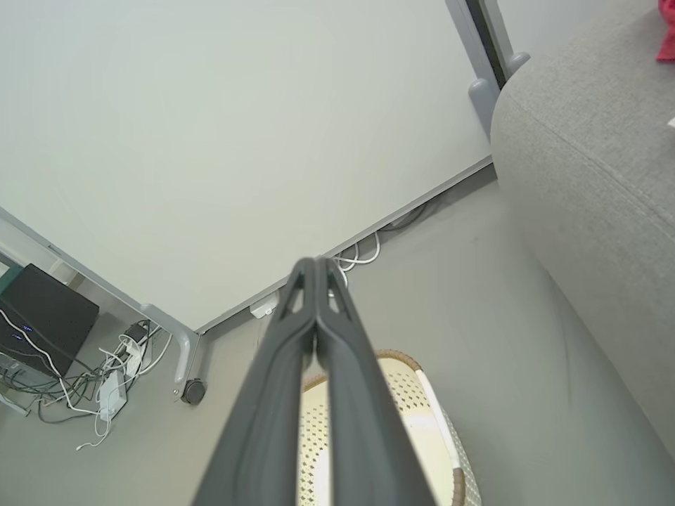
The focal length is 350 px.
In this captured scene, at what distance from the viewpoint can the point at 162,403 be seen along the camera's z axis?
0.988m

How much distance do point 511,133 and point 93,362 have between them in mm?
1924

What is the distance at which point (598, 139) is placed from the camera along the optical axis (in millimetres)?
265

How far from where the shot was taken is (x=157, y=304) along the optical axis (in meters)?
0.914

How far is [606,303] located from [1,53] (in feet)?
2.983

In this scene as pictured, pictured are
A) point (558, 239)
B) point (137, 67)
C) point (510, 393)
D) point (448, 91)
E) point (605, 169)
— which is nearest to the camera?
point (605, 169)

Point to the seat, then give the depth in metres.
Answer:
(644, 210), 0.220 metres

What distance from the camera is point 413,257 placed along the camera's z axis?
0.800 meters

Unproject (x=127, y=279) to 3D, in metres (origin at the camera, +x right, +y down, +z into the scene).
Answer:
(-0.538, 0.068, 0.848)

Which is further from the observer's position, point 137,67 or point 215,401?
point 215,401

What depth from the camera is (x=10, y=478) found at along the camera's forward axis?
124.9 cm

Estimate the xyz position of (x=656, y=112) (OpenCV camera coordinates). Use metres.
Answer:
(0.218, -0.096, 0.235)

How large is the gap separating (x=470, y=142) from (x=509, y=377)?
0.466 m

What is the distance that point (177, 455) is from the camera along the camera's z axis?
2.663ft

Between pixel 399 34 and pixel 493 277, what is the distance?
465mm

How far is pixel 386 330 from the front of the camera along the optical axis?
2.322 feet

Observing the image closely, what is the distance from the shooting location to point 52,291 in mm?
1757

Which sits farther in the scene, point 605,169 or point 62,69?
point 62,69
